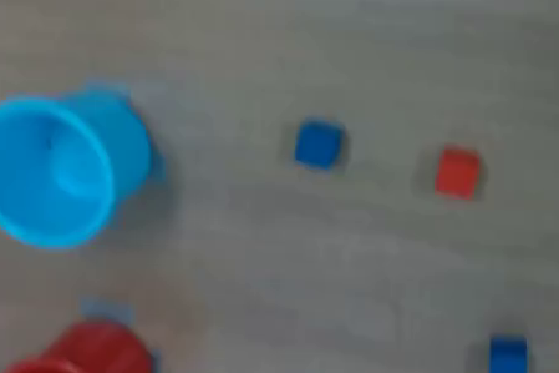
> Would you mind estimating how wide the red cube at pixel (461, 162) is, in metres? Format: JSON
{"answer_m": 0.027}
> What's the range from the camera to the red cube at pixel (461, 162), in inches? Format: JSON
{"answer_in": 19.3}
